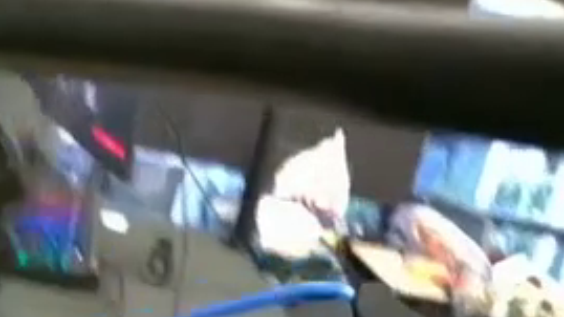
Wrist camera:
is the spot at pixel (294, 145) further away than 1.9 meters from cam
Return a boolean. true
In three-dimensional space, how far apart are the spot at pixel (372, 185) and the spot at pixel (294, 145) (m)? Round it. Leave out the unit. 0.5
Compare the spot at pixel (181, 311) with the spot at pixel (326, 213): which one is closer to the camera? spot at pixel (181, 311)
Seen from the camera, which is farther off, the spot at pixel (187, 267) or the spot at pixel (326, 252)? spot at pixel (326, 252)
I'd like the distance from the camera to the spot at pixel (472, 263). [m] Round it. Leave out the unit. 2.3
